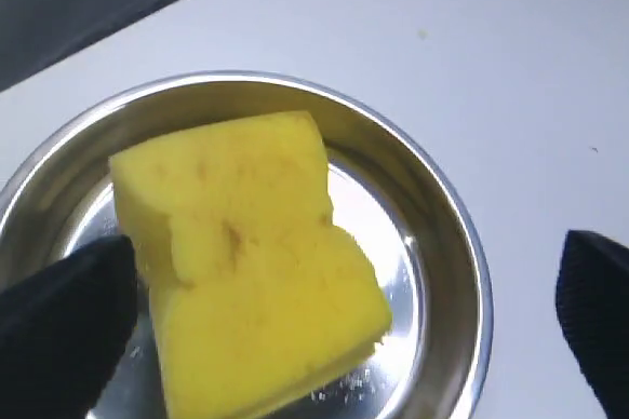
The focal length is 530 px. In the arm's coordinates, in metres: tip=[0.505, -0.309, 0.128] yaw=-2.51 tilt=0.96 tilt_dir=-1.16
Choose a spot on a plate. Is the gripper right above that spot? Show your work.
Plate: pixel (454, 228)
Going straight down, the gripper lands at: (267, 374)
Error right in the image: about 0.101 m
Error up in the image: about 0.084 m
Image right, in the arm's axes = (cos(yaw), sin(yaw)) = (cos(-2.51), sin(-2.51)) = (-0.807, -0.590)
Image up, in the arm's axes = (-sin(yaw), cos(yaw)) = (0.590, -0.807)
Move = error right * image right + error up * image up = 0.101 * (-0.807, -0.590) + 0.084 * (0.590, -0.807) = (-0.032, -0.127) m
New position = tip + move = (0.505, -0.309) + (-0.032, -0.127) = (0.473, -0.436) m
Distance to move = sqrt((-0.032)^2 + (-0.127)^2) = 0.131 m
Lined up (within 0.02 m)? 0.131 >= 0.02, so no
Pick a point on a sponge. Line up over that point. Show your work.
Sponge: pixel (250, 260)
Going straight down, the gripper lands at: (267, 374)
Error right in the image: about -0.011 m
Error up in the image: about 0.044 m
Image right, in the arm's axes = (cos(yaw), sin(yaw)) = (cos(-2.51), sin(-2.51)) = (-0.807, -0.590)
Image up, in the arm's axes = (-sin(yaw), cos(yaw)) = (0.590, -0.807)
Move = error right * image right + error up * image up = -0.011 * (-0.807, -0.590) + 0.044 * (0.590, -0.807) = (0.035, -0.029) m
New position = tip + move = (0.505, -0.309) + (0.035, -0.029) = (0.540, -0.338) m
Distance to move = sqrt(0.035^2 + (-0.029)^2) = 0.045 m
Already lined up (within 0.02 m)? 0.045 >= 0.02, so no
